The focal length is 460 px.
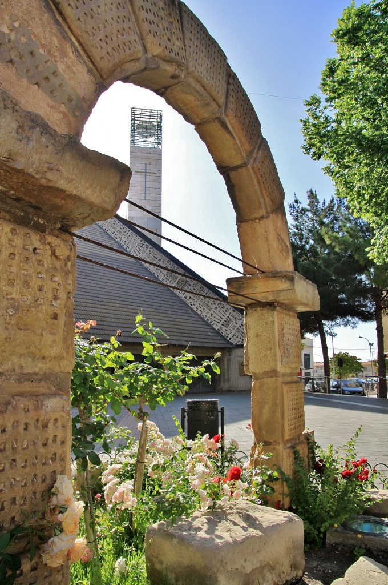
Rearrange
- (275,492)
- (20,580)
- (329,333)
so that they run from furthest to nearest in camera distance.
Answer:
(329,333) > (275,492) > (20,580)

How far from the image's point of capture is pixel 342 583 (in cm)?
242

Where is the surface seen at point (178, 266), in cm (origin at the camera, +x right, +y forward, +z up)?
(-65, 1898, 108)

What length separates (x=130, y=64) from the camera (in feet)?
6.86

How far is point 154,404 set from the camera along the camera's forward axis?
9.38 ft

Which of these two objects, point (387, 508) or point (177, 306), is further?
point (177, 306)

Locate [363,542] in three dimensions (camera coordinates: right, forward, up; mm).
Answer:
(1158, 3125, -1709)

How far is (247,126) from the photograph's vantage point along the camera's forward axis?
3.38 meters

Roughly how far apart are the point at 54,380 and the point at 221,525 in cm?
146

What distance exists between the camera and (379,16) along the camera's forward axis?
9484 mm

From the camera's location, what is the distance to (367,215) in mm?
11148

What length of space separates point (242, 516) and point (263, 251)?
208 cm

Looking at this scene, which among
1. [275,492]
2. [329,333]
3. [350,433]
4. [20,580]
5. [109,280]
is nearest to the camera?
[20,580]

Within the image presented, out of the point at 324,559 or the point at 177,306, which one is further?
the point at 177,306

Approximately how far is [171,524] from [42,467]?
4.21 feet

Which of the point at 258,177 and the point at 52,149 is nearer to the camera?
the point at 52,149

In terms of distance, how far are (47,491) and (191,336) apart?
50.2 ft

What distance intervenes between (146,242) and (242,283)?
650 inches

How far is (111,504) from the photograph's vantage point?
2801 mm

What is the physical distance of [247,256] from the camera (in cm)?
395

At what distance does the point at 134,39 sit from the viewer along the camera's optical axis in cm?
208

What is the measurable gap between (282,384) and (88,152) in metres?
2.75

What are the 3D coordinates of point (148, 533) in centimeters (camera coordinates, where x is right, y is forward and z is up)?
(-25, 247, -130)
